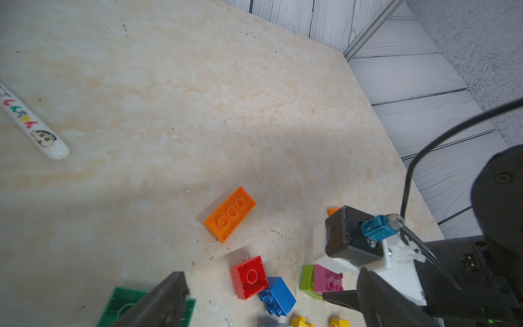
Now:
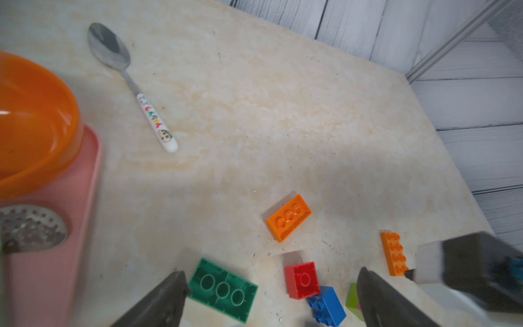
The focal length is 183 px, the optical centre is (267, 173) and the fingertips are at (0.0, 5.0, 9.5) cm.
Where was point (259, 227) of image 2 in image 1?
[197, 231]
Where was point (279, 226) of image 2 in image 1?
[220, 225]
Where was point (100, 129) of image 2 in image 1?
out of view
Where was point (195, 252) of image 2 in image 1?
[111, 279]
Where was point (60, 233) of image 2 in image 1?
out of view
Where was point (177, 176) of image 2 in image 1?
[74, 189]
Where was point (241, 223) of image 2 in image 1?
[174, 230]
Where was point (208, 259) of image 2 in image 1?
[126, 286]
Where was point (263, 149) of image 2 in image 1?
[195, 141]
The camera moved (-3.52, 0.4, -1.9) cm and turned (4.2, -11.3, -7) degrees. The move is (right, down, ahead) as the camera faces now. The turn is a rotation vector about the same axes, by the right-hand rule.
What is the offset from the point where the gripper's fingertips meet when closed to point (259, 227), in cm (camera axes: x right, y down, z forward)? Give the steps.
In image 1: (197, 231)
Lens distortion: small
Corrected for the turn = (197, 231) rotated by (-4.2, 11.3, 7) degrees = (228, 236)
Parallax in x = 228 − 259 = -31 px
Pixels from centre = 228 − 267 = -39 px
Depth = (focal length × move right − pixels from centre × move ahead) / parallax = (183 × (-3.52) − (-39) × (-1.9)) / (-31) = (-644.16 − 74.1) / (-31) = -718.26 / (-31) = 23.2 cm
Right of the camera ≈ -1.1 cm
Down from the camera ≈ 6.5 cm
Offset = (right, down, depth) − fingertips = (-1.1, 6.5, 23.2) − (0.0, 5.0, 9.5) = (-1.1, 1.5, 13.7) cm
Between the fingers? no
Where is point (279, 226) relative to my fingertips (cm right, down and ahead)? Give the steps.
In image 1: (220, 225)
Lens distortion: small
Corrected for the turn = (220, 225) rotated by (-4.2, 11.3, 7) degrees = (250, 234)
Parallax in x = 250 − 279 = -29 px
Pixels from centre = 250 − 267 = -17 px
Depth = (focal length × move right − pixels from centre × move ahead) / parallax = (183 × (-3.52) − (-17) × (-1.9)) / (-29) = (-644.16 − 32.3) / (-29) = -676.46 / (-29) = 23.3 cm
Right of the camera ≈ 1.5 cm
Down from the camera ≈ 6.4 cm
Offset = (right, down, depth) − fingertips = (1.5, 6.4, 23.3) − (0.0, 5.0, 9.5) = (1.5, 1.4, 13.8) cm
Between the fingers? no
